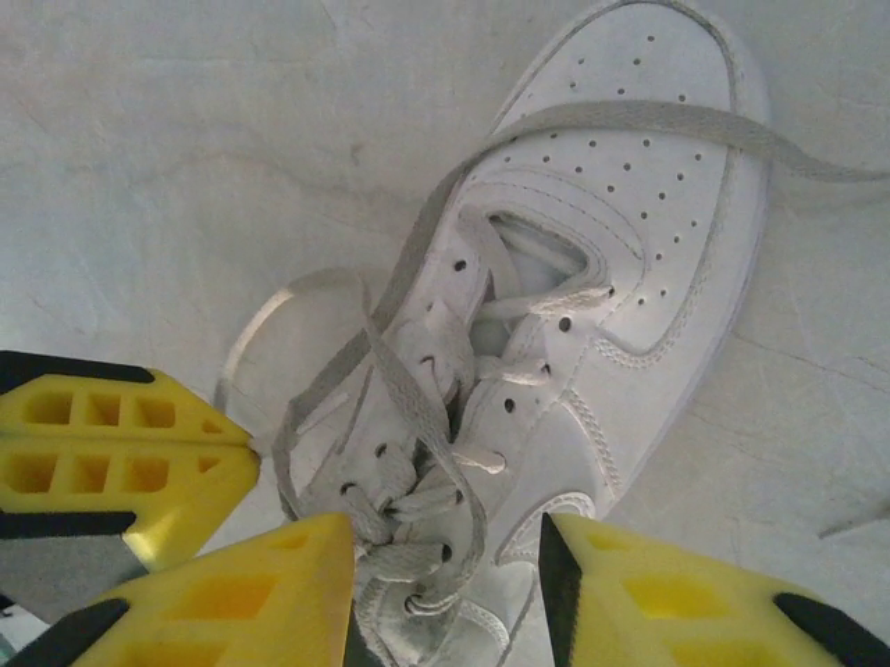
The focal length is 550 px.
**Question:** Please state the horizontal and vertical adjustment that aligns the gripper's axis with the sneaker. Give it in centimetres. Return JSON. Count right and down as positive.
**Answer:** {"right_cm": 2.8, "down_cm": -1.6}

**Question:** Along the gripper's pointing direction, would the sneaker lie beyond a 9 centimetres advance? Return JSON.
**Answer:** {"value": false}

